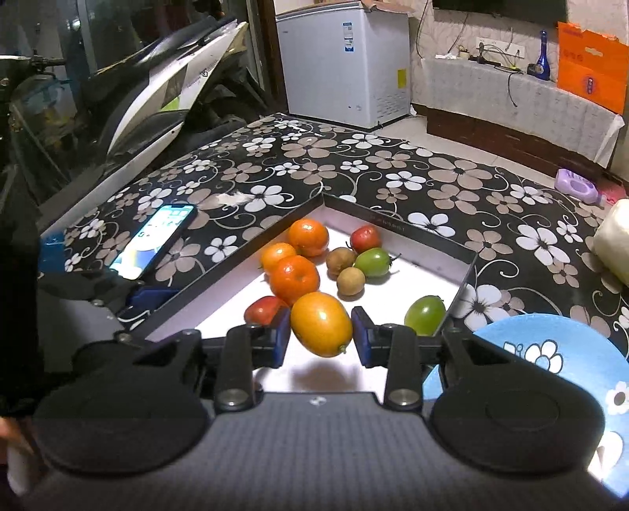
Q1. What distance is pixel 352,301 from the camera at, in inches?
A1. 9.7 inches.

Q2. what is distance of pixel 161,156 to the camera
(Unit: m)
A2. 0.982 meters.

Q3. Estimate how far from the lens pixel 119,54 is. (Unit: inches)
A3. 49.9 inches.

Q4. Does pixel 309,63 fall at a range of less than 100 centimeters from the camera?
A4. No.

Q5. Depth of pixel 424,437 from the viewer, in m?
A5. 0.043 meters.

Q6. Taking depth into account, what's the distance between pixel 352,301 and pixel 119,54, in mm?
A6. 2109 millimeters.

